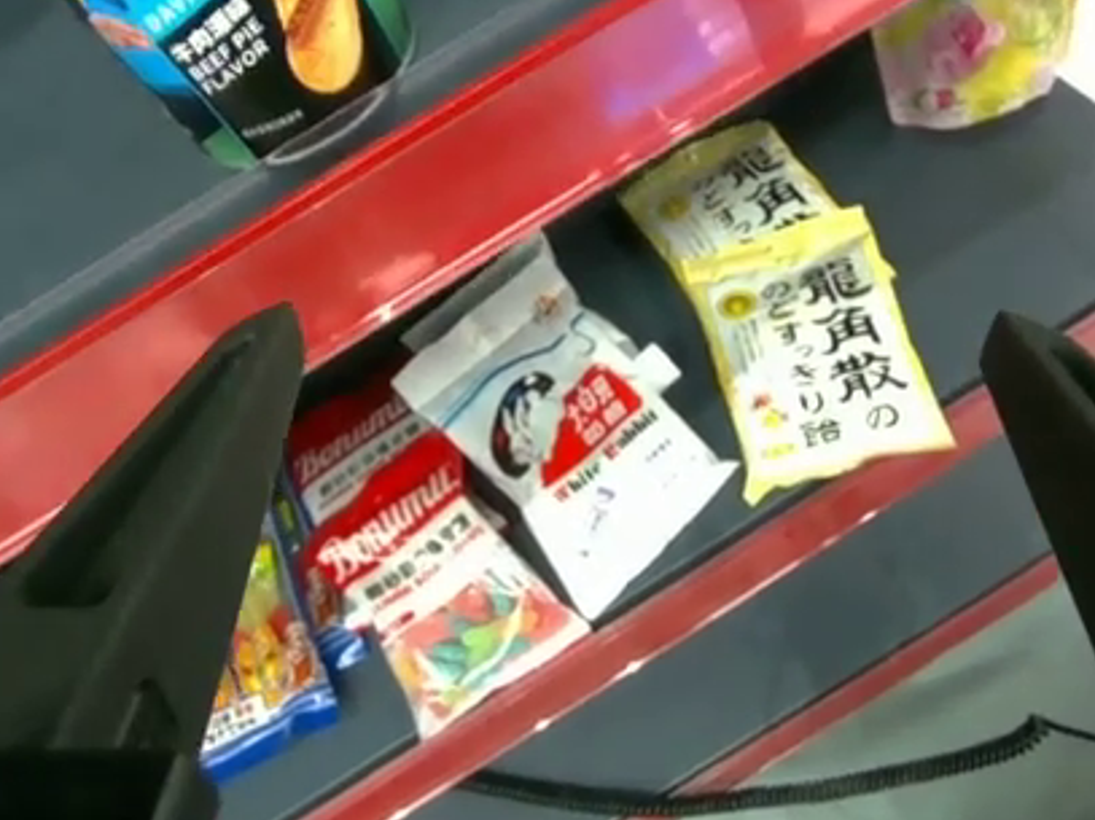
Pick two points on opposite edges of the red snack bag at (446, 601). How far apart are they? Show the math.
True size ≈ 16.3 cm
Opposite edges: (364, 487), (506, 683)
Size in the image = sqrt((506 - 364)^2 + (683 - 487)^2) = 242 px
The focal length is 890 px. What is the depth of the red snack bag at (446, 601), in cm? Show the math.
Distance from the camera = focal length * true size / size in the image = 890 * 16.3 / 242 = 59.9 cm
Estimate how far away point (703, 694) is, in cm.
90.7
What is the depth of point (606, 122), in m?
0.229
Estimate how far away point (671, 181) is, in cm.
69.6
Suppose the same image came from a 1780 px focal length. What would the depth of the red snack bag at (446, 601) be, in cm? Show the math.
Distance from the camera = focal length * true size / size in the image = 1780 * 16.3 / 242 = 119.9 cm
